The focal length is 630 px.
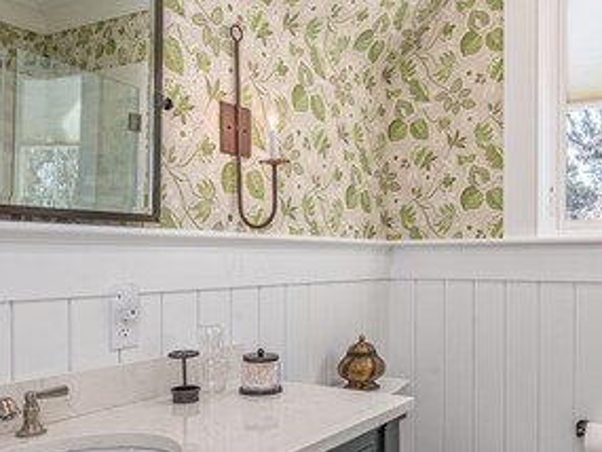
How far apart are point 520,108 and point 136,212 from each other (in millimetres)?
1472

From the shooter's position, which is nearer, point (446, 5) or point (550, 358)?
point (550, 358)

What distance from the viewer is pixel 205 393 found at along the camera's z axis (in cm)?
153

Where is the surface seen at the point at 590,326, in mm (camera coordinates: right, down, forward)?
(986, 342, 2051)

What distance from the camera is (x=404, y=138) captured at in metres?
2.61

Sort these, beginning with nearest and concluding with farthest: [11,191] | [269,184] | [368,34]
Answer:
[11,191]
[269,184]
[368,34]

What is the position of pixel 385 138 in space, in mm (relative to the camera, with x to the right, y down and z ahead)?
(364, -363, 2661)

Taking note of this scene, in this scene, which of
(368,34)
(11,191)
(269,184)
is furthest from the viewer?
(368,34)

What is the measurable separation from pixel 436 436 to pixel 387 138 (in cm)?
123

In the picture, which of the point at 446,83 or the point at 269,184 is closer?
the point at 269,184

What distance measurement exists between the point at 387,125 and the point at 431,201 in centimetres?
39

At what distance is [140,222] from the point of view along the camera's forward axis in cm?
157

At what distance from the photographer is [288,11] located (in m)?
2.09

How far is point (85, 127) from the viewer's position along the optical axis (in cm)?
146

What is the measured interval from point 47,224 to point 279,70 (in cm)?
102

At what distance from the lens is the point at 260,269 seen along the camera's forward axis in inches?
74.7

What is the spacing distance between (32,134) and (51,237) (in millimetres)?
215

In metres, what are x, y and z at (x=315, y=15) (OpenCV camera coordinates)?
(0.06, -0.71, 2.19)

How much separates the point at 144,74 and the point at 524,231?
4.69ft

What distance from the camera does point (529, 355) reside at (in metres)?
2.17

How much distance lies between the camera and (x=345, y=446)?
1218 mm

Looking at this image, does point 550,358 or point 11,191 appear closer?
point 11,191

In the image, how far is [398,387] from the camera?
2.14 m
